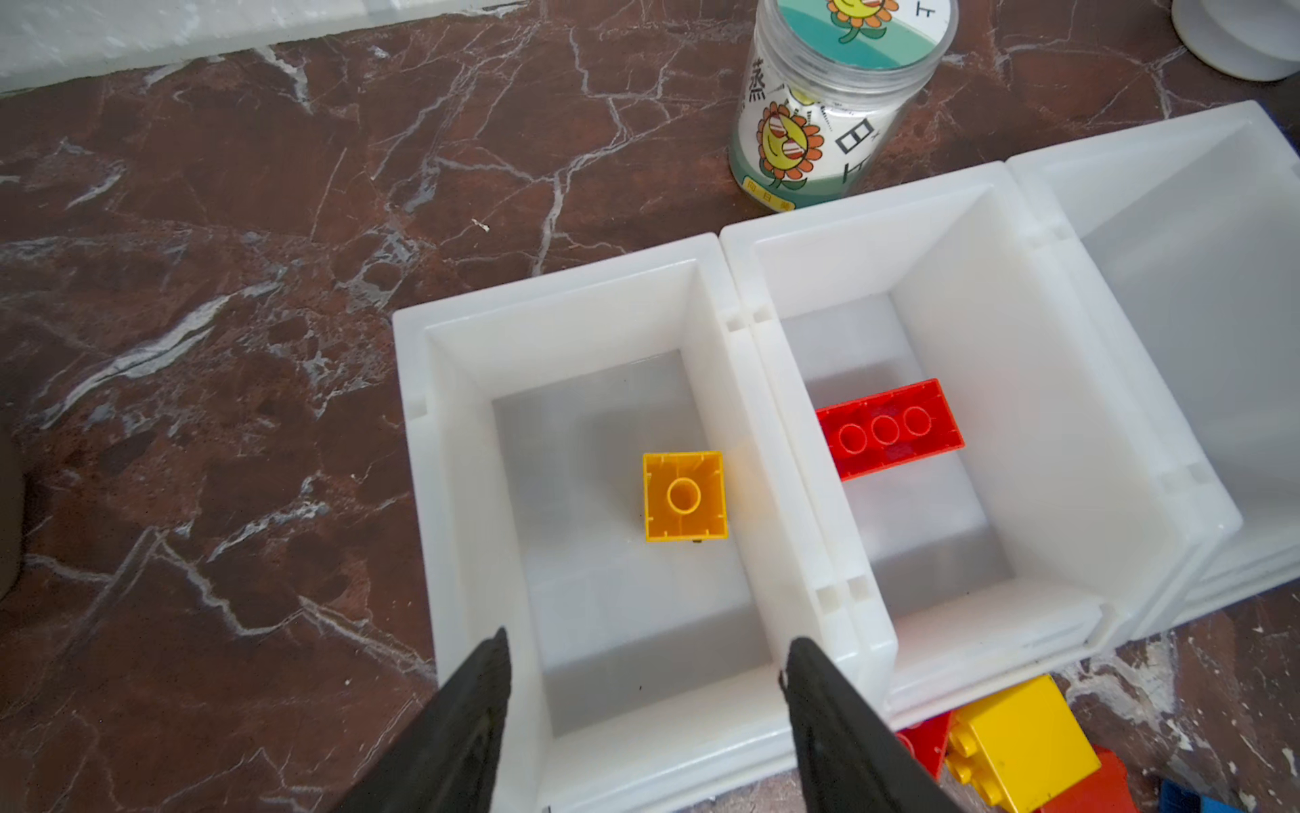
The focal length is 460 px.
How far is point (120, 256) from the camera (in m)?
0.250
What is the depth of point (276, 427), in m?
0.227
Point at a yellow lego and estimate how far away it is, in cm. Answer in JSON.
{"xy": [1022, 752], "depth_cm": 16.9}
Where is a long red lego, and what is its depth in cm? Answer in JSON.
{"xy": [896, 427], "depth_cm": 20.7}
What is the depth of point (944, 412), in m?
0.210
